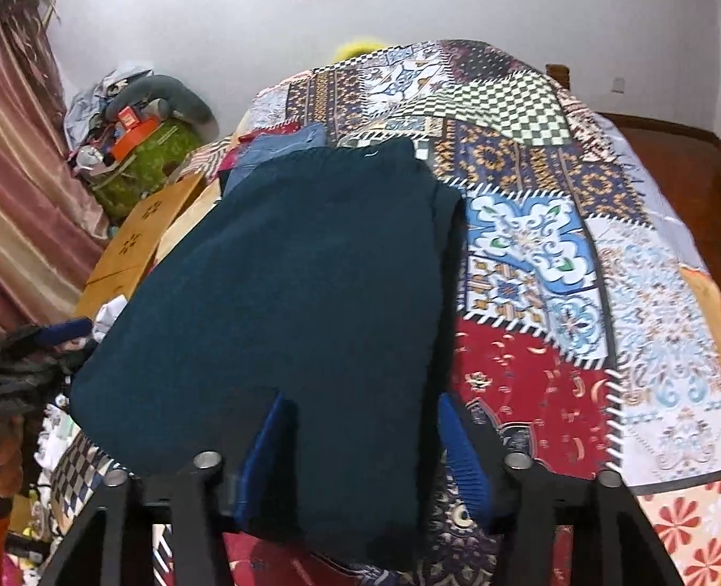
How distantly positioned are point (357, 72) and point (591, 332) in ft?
2.46

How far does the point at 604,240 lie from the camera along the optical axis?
0.808 feet

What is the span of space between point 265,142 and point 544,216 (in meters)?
0.53

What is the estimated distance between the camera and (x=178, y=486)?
0.06 meters

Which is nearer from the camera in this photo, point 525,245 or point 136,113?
point 525,245

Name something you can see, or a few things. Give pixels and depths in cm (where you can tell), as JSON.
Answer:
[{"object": "cluttered green bag", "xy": [143, 152], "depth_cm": 120.5}, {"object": "curtain", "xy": [6, 178]}]

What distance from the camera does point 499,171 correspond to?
1.144 ft

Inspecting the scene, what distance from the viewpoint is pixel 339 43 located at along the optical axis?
117.4cm

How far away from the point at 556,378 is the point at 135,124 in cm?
180.8

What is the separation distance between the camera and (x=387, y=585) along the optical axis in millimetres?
87

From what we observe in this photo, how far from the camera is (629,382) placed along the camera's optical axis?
17.1cm

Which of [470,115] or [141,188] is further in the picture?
[141,188]

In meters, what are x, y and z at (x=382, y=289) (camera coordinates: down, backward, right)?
(-0.002, -0.151, 0.010)

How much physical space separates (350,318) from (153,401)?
0.11 m

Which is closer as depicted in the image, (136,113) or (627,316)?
(627,316)

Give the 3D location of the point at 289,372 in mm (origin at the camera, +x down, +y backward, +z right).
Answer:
(32, -131, -29)

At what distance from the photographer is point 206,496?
0.187 feet

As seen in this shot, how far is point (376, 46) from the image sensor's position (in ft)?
3.84
